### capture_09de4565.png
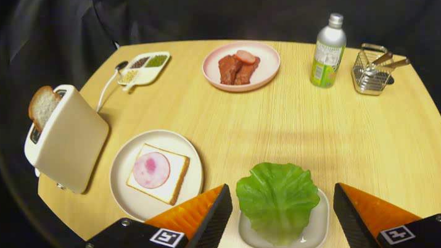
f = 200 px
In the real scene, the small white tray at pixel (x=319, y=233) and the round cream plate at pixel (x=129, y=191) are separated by 34.5 cm, point to point.
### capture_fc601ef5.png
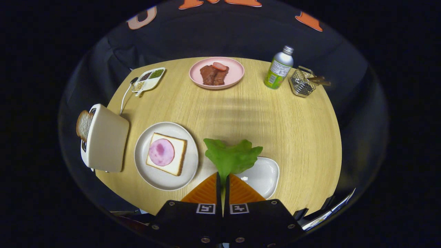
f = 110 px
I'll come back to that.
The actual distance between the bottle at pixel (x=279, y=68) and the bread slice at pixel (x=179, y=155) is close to 39.1 cm.
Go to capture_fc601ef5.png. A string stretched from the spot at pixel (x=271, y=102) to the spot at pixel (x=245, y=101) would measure 8.6 cm.
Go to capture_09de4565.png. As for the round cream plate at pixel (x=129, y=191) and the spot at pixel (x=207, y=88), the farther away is the spot at pixel (x=207, y=88).
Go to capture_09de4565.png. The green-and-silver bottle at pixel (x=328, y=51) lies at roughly 33.7 cm from the camera.
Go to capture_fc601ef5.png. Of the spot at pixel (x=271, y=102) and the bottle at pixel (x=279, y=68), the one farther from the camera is the spot at pixel (x=271, y=102).
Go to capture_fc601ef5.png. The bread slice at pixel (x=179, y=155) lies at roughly 25.9 cm from the camera.
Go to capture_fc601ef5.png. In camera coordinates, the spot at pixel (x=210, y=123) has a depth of 31.4 cm.
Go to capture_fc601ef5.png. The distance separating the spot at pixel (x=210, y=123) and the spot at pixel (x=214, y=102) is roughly 8.3 cm.
